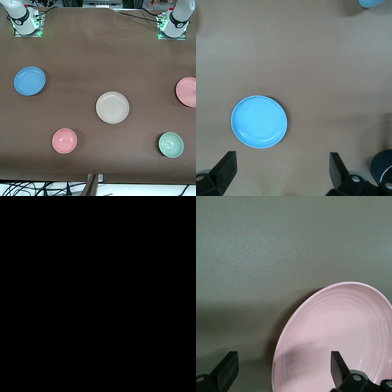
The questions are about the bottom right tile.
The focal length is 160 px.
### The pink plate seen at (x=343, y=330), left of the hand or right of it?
right

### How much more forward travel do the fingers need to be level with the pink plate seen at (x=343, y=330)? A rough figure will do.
6 cm

